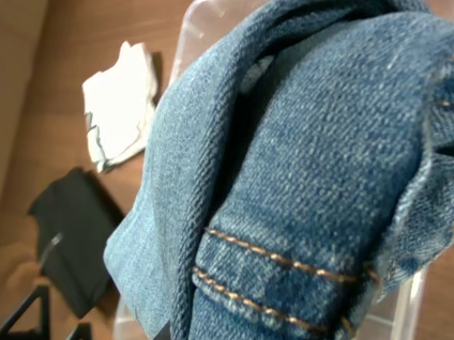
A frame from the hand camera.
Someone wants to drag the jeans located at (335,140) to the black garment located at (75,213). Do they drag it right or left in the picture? Left
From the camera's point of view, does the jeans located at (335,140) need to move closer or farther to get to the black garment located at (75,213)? Farther
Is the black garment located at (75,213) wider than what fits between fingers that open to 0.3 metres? No
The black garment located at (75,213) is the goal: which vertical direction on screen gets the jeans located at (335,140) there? Down
